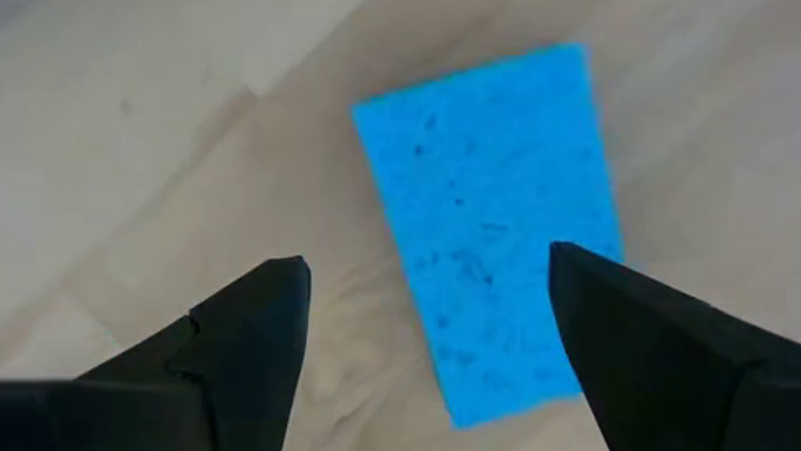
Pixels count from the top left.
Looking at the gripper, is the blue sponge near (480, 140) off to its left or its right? right
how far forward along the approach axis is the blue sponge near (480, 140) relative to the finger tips 3.7 centimeters
